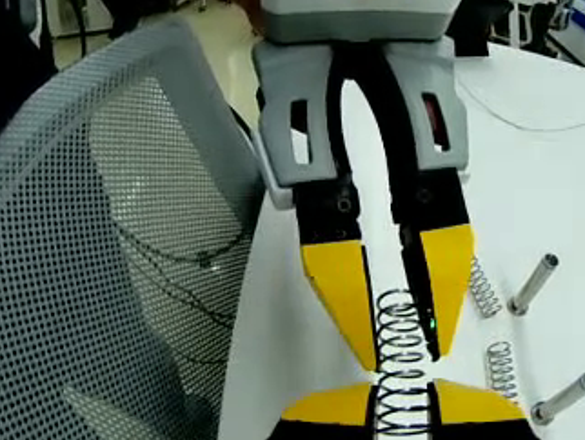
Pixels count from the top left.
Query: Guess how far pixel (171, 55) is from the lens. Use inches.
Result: Looking through the camera, pixel (171, 55) is about 10.0 in away.
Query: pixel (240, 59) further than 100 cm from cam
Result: yep
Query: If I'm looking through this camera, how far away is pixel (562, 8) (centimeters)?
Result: Relative to the camera, pixel (562, 8) sits at a depth of 205.6 cm.
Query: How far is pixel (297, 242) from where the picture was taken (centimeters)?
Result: Pixel (297, 242) sits 29.4 cm from the camera.
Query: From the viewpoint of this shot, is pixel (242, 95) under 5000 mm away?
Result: yep
